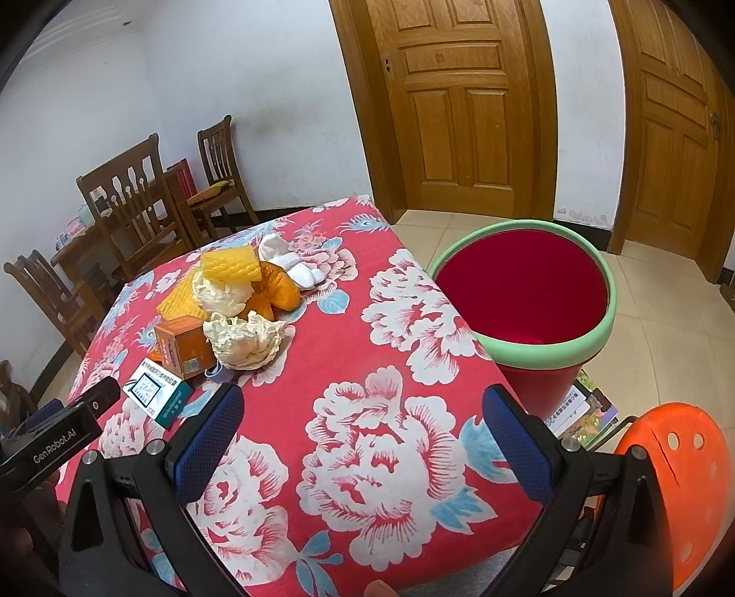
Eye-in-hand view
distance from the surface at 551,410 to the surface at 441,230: 127.7 cm
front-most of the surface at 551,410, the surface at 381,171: the surface at 551,410
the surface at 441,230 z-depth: 146.8 cm
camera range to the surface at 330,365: 22.5 cm
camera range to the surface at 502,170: 128.8 cm
